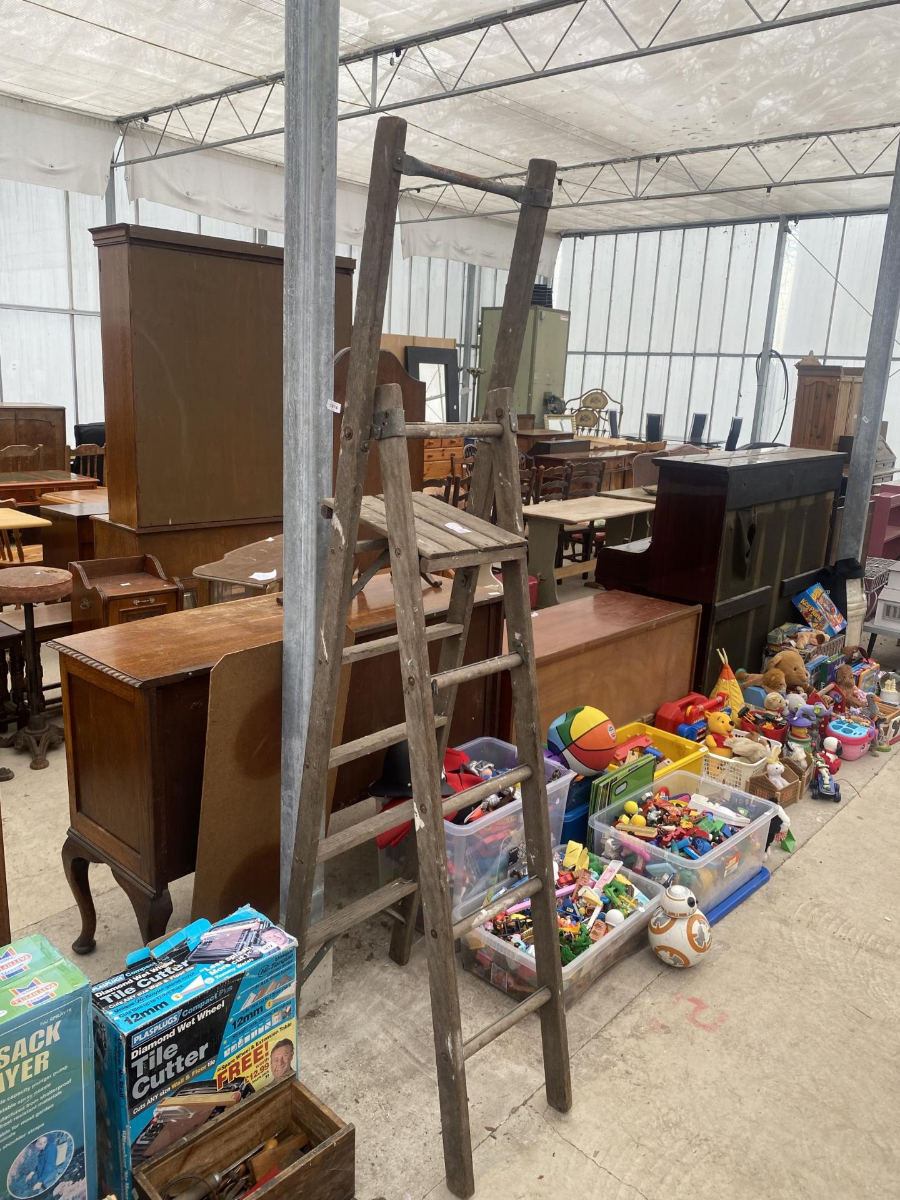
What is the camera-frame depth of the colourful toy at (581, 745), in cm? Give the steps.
Opposite edges: (585, 705), (585, 776)
True size across the line of sight: about 26.1 cm
Size in the image = 776 - 705 = 71 px
Focal length: about 890 px
Distance = focal length * true size / size in the image = 890 * 26.1 / 71 = 327.2 cm
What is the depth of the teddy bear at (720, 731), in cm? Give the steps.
Opposite edges: (720, 710), (718, 755)
True size across the line of sight: about 21.3 cm
Size in the image = sqrt((720 - 718)^2 + (755 - 710)^2) = 45 px
Distance = focal length * true size / size in the image = 890 * 21.3 / 45 = 421.3 cm
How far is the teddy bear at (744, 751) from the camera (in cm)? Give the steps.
Opposite edges: (723, 743), (771, 754)
True size across the line of sight: about 22.3 cm
Size in the image = sqrt((771 - 723)^2 + (754 - 743)^2) = 49 px
Distance = focal length * true size / size in the image = 890 * 22.3 / 49 = 405.0 cm
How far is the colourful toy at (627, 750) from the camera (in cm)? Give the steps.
Opposite edges: (608, 766), (650, 738)
True size across the line of sight: about 21.1 cm
Size in the image = sqrt((650 - 608)^2 + (766 - 738)^2) = 50 px
Distance = focal length * true size / size in the image = 890 * 21.1 / 50 = 375.6 cm
